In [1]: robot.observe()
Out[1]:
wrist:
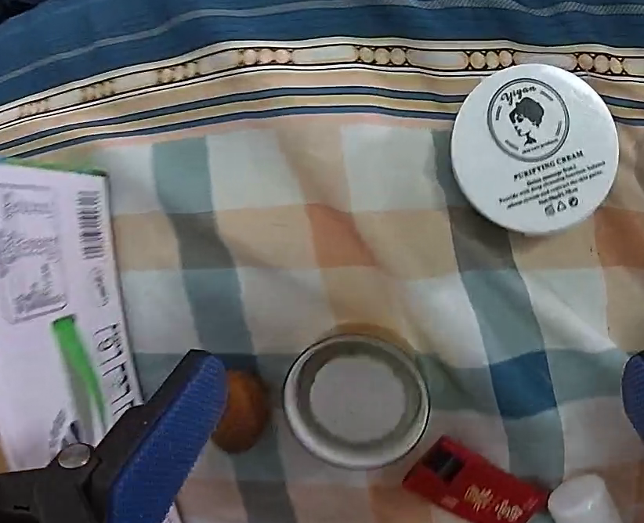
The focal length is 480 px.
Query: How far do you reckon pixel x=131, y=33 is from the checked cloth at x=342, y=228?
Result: 0.154 m
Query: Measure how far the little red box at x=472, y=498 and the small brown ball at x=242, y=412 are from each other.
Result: 0.118 m
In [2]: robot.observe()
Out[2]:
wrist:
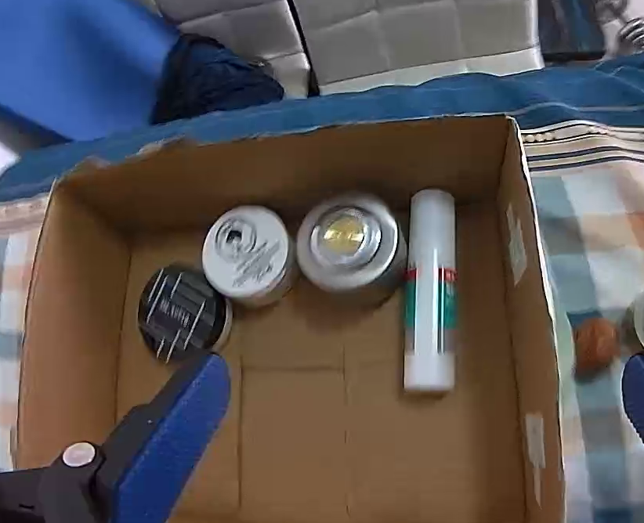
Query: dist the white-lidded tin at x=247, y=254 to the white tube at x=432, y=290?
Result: 0.132 m
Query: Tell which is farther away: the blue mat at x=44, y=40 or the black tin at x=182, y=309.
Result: The blue mat
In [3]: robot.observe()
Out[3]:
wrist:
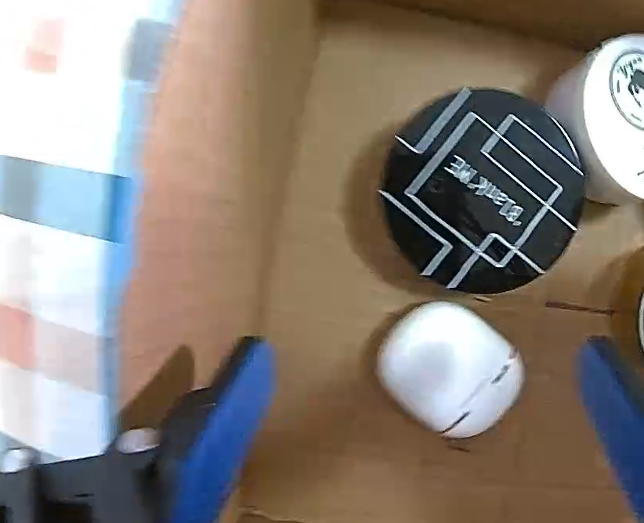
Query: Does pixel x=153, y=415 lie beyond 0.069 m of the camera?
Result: Yes
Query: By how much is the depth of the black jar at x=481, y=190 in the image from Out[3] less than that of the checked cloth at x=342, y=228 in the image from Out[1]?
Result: 0.057 m
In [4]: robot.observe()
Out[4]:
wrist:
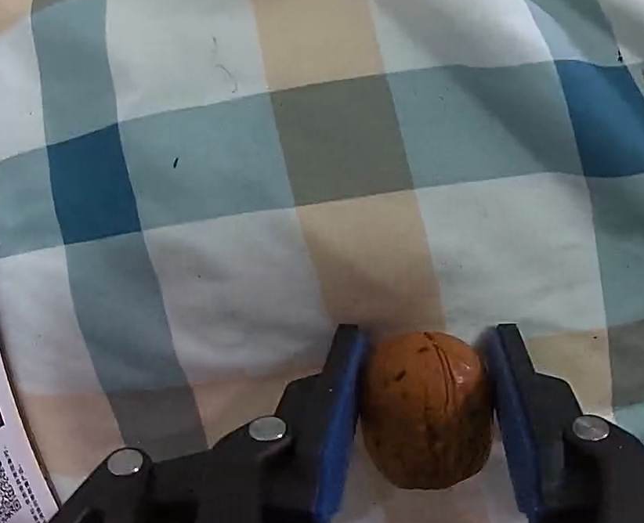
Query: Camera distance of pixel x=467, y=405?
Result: 0.097 m
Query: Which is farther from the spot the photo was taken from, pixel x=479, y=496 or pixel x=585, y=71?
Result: Pixel x=479, y=496
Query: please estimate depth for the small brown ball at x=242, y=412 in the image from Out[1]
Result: 0.221 m
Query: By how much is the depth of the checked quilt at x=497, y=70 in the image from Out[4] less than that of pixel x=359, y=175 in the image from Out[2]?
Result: 0.216 m
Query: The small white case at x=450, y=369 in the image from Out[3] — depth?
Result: 0.162 m
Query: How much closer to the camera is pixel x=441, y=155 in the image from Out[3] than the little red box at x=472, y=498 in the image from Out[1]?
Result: 0.059 m
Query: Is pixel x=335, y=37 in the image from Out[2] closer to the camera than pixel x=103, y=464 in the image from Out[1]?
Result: No
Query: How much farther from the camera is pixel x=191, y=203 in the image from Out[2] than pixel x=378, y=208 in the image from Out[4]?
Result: 0.249 m
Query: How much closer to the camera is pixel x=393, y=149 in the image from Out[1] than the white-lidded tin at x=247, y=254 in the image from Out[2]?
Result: 0.146 m
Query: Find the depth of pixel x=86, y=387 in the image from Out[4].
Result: 0.131 m
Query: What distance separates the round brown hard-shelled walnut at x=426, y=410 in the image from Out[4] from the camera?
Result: 0.097 m
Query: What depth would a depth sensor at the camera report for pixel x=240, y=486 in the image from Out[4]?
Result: 0.069 m
